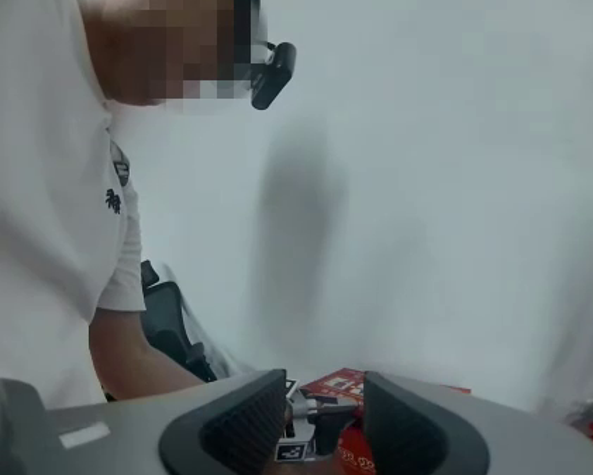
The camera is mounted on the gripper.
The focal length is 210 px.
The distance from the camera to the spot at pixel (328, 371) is 59 cm.
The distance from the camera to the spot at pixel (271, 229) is 67 cm.
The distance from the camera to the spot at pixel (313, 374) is 63 cm.
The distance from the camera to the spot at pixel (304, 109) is 58 cm.
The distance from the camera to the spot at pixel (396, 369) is 47 cm.
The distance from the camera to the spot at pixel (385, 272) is 49 cm.
